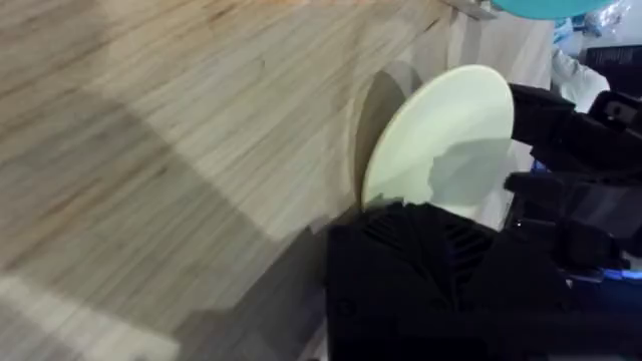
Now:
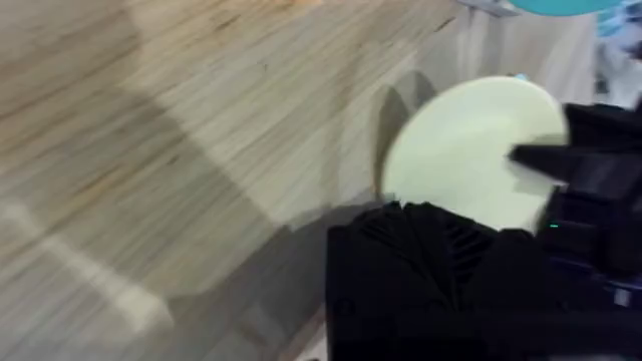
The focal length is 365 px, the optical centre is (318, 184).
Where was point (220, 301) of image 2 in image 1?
[215, 331]
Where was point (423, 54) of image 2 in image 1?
[414, 54]
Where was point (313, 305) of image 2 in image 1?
[311, 323]
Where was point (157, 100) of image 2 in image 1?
[145, 100]
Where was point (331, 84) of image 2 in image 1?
[329, 84]
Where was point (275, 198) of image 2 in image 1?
[273, 210]
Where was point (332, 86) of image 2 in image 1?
[330, 86]
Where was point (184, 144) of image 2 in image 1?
[174, 153]
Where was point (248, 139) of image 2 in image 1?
[245, 145]
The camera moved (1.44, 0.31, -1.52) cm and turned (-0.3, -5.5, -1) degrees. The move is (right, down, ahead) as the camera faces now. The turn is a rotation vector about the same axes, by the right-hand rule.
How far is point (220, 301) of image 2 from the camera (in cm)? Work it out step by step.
In image 1: (215, 331)
Lens distortion: small
Corrected for the turn = (215, 331) rotated by (0.3, 5.5, 1) degrees = (250, 324)
Parallax in x = 250 - 220 = 30 px
Pixels from centre = 250 - 318 = -68 px
Depth = (focal length · move right - pixels from centre · move ahead) / parallax = (365 · 1.44 - (-68) · (-1.52)) / 30 = (525.6 - 103.36) / 30 = 422.24 / 30 = 14.1 cm
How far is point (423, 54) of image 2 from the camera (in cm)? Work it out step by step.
In image 1: (414, 54)
Lens distortion: small
Corrected for the turn = (414, 54) rotated by (0.3, 5.5, 1) degrees = (455, 50)
Parallax in x = 455 - 423 = 32 px
Pixels from centre = 455 - 318 = 137 px
Depth = (focal length · move right - pixels from centre · move ahead) / parallax = (365 · 1.44 - 137 · (-1.52)) / 32 = (525.6 - (-208.24)) / 32 = 733.84 / 32 = 22.9 cm
